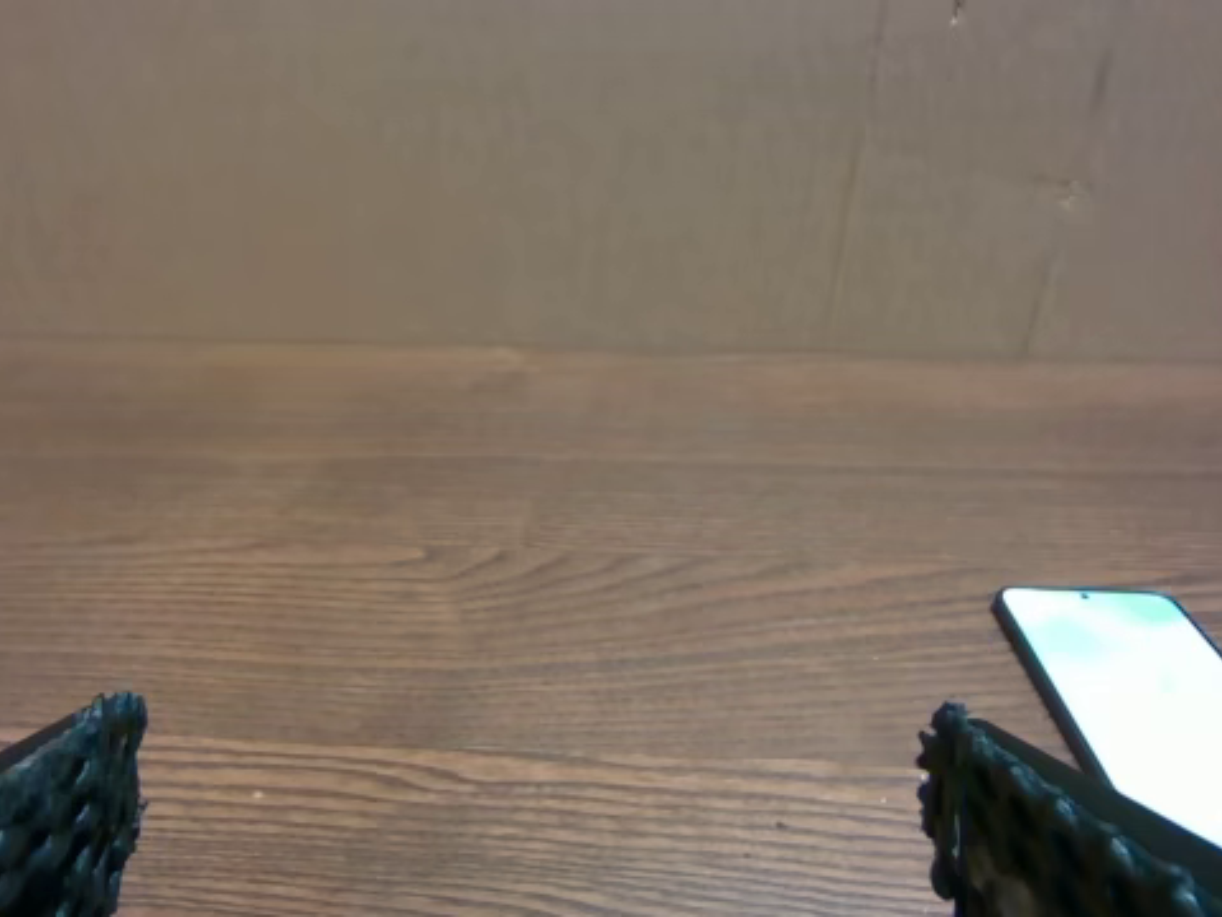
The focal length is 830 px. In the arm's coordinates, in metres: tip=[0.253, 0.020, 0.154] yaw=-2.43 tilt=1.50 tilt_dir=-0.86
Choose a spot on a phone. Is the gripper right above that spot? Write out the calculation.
Phone: pixel (1169, 729)
Spot straight below the gripper: below the picture
Offset right in the picture ≈ 0.230 m
Offset up in the picture ≈ 0.145 m
Picture right, in the arm's axes = (cos(yaw), sin(yaw)) = (cos(-2.43), sin(-2.43)) = (-0.757, -0.653)
Picture up, in the arm's axes = (-sin(yaw), cos(yaw)) = (0.653, -0.757)
Move = offset right × picture right + offset up × picture up = 0.230 × (-0.757, -0.653) + 0.145 × (0.653, -0.757) = (-0.079, -0.260) m
Target = tip + move = (0.253, 0.020) + (-0.079, -0.260) = (0.174, -0.240) m
Length of the move = √((-0.079)² + (-0.260)²) = 0.272 m
Lined up (within 0.02 m)? 0.272 ≥ 0.02, so no
